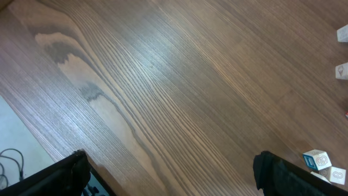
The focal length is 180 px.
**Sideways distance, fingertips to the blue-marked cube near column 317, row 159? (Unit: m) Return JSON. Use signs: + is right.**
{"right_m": 0.293}

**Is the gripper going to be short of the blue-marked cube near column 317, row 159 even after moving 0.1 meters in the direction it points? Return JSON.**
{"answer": true}

